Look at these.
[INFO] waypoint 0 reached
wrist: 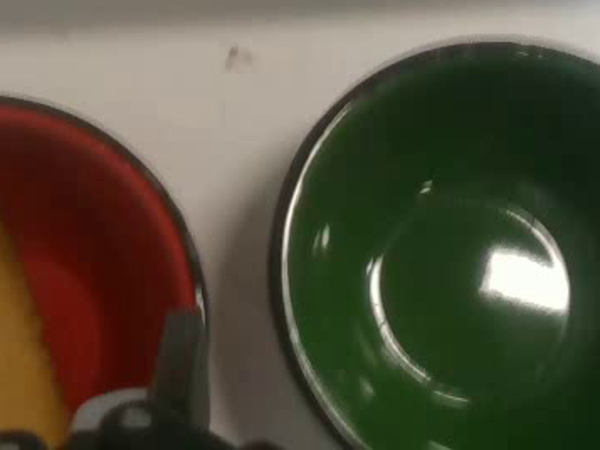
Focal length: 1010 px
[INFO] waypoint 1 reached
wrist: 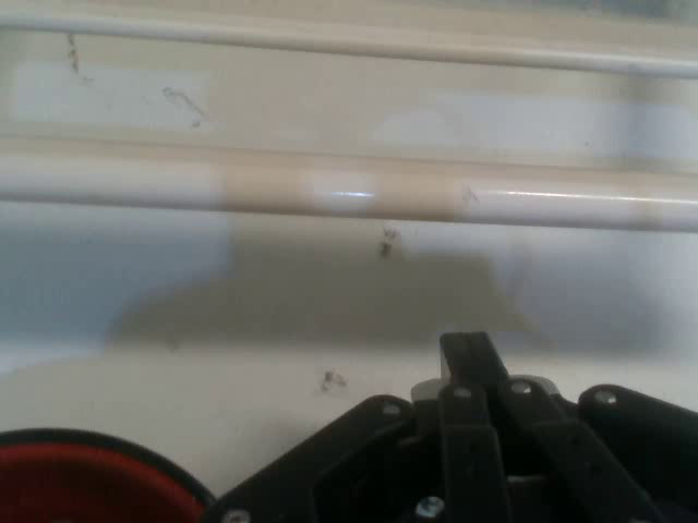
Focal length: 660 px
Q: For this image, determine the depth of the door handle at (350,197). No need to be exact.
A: 19 cm, roughly.
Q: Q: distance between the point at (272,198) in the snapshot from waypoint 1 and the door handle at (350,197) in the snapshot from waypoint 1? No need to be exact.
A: Roughly 2 cm in a straight line.
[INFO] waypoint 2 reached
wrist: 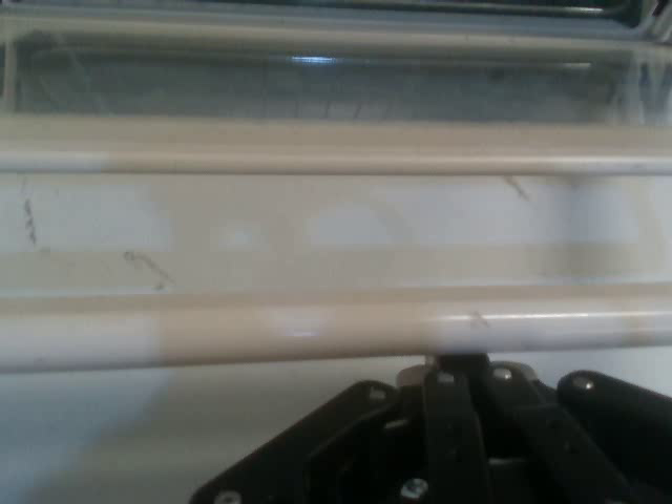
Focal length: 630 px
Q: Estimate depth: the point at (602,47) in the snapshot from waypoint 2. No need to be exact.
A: Roughly 42 cm from the viewpoint.
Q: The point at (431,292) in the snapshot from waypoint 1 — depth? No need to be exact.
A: It's roughly 32 cm from the lens.
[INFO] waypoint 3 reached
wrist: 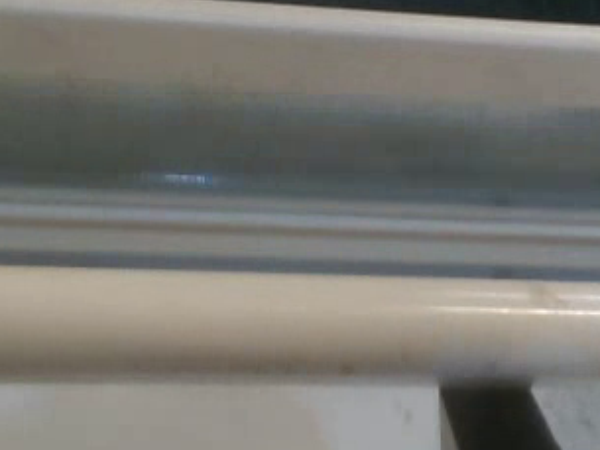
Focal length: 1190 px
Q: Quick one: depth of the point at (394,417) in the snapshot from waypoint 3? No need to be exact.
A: I'd say 44 cm.
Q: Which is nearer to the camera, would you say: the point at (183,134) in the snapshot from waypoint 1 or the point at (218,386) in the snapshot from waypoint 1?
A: That would be the point at (218,386) in the snapshot from waypoint 1.
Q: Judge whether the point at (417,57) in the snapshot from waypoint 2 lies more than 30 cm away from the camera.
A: yes
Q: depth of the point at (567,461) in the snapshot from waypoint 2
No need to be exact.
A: About 10 cm.
